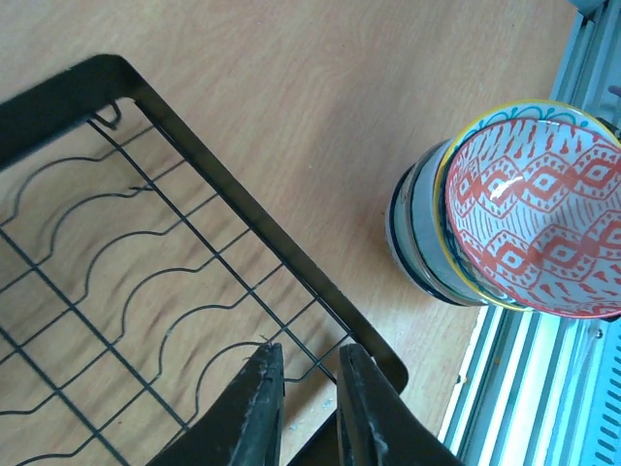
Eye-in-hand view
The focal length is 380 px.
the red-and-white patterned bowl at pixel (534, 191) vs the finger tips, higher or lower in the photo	Higher.
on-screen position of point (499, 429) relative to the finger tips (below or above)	Below.
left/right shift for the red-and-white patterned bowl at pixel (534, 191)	Right 14.6 cm.
